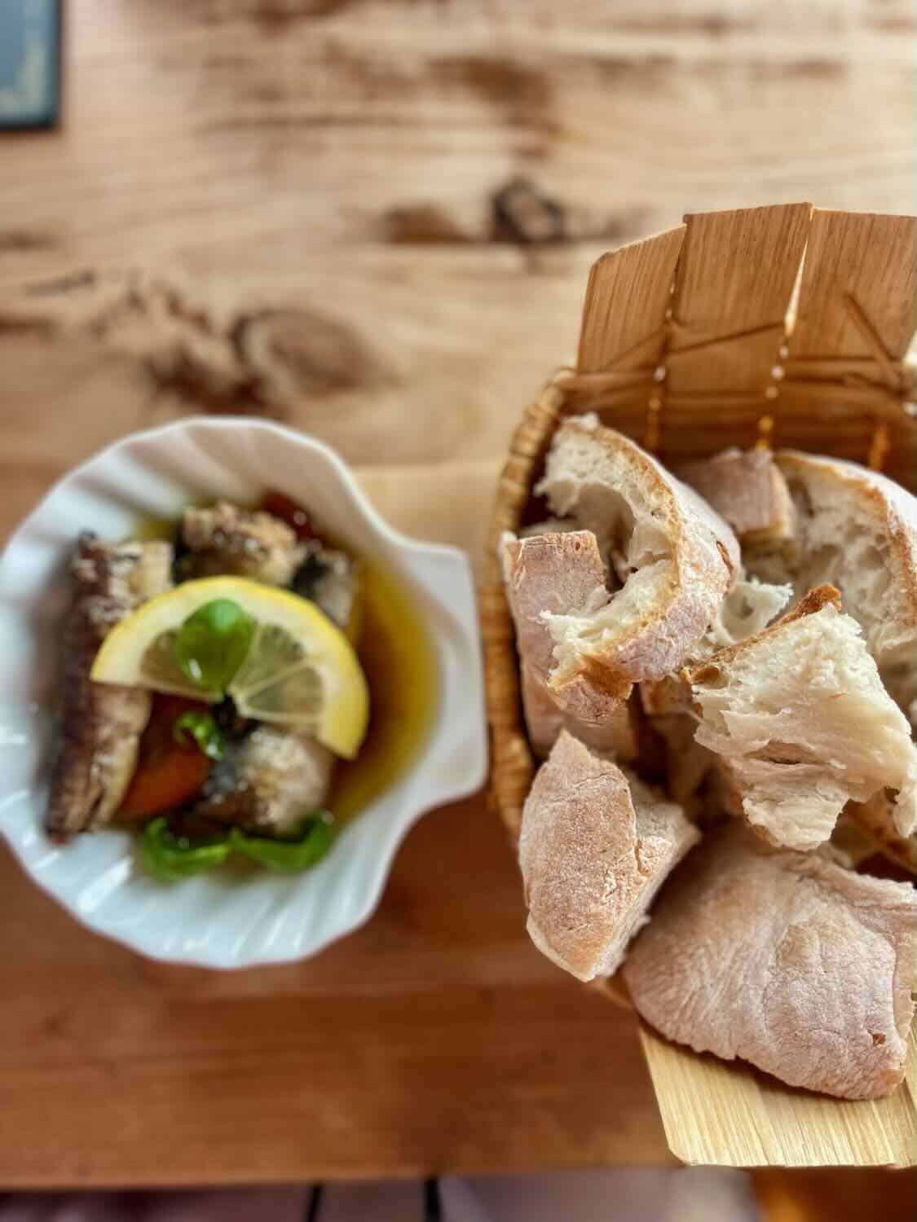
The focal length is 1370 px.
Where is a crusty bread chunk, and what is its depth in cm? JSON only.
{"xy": [641, 557], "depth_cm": 30.9}
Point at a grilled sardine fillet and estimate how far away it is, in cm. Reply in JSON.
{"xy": [100, 703], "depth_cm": 36.5}
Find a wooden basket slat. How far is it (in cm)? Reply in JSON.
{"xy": [734, 298], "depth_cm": 33.3}
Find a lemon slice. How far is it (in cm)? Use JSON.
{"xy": [271, 667], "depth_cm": 37.0}
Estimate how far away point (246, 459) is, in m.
0.38
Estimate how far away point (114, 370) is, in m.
0.42
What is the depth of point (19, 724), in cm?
37.2
